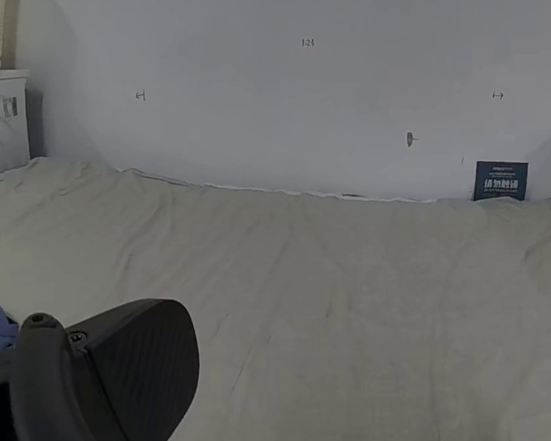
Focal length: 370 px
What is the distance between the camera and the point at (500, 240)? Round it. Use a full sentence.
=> Looking through the camera, the point at (500, 240) is about 74 centimetres away.
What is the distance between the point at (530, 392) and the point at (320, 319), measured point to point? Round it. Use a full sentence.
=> A string stretched from the point at (530, 392) to the point at (320, 319) would measure 32 centimetres.
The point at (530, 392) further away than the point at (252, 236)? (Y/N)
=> N
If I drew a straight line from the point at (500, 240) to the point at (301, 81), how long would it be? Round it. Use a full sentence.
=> The 3D distance between the point at (500, 240) and the point at (301, 81) comes to 75 centimetres.
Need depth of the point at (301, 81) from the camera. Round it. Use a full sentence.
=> The depth of the point at (301, 81) is 112 centimetres.
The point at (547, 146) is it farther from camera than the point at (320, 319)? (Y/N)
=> Y
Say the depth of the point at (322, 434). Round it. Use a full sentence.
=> The distance from the camera to the point at (322, 434) is 39 centimetres.
